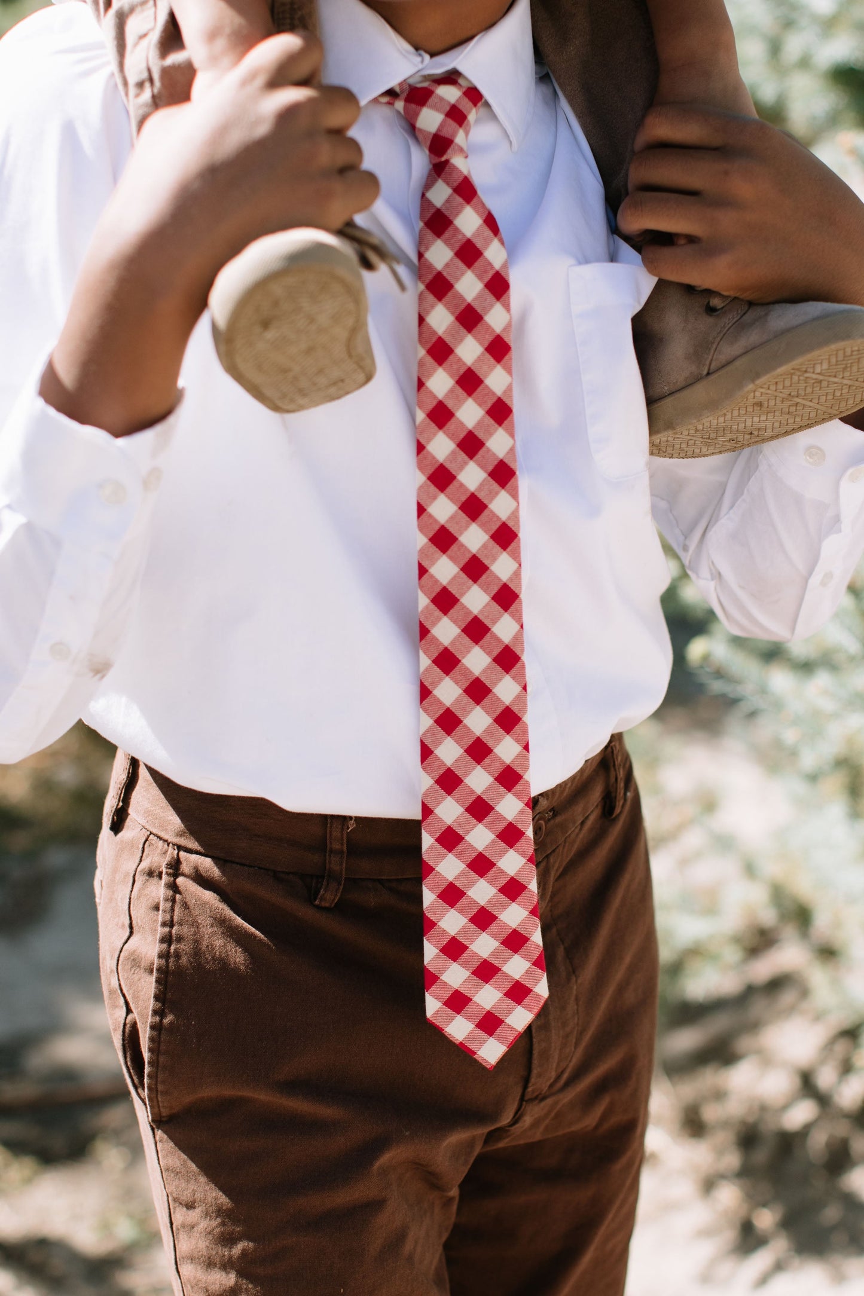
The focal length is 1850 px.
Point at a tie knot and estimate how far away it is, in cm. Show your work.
Location: (438, 113)
Endpoints: (402, 82), (466, 139)
Size in the image = √((466 − 402)² + (139 − 82)²) = 86 px
True size ≈ 4.5 cm
Distance = focal length × true size ÷ size in the image = 1850 × 4.5 ÷ 86 = 96.8 cm
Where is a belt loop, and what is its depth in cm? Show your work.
Location: (335, 859)
Endpoints: (327, 907), (341, 814)
Size in the image = √((341 − 327)² + (907 − 814)²) = 94 px
True size ≈ 5.0 cm
Distance = focal length × true size ÷ size in the image = 1850 × 5.0 ÷ 94 = 98.4 cm
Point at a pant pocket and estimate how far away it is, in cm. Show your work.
Location: (137, 949)
Endpoints: (133, 819), (153, 1120)
Size in the image = √((153 − 133)² + (1120 − 819)²) = 302 px
True size ≈ 16.5 cm
Distance = focal length × true size ÷ size in the image = 1850 × 16.5 ÷ 302 = 101.1 cm
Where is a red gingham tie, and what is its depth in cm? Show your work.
Location: (466, 603)
Endpoints: (451, 74), (489, 1061)
Size in the image = √((489 − 451)² + (1061 − 74)²) = 988 px
True size ≈ 51.8 cm
Distance = focal length × true size ÷ size in the image = 1850 × 51.8 ÷ 988 = 97.0 cm
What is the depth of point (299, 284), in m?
0.771
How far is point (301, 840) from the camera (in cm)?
98.5
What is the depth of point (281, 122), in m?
0.812
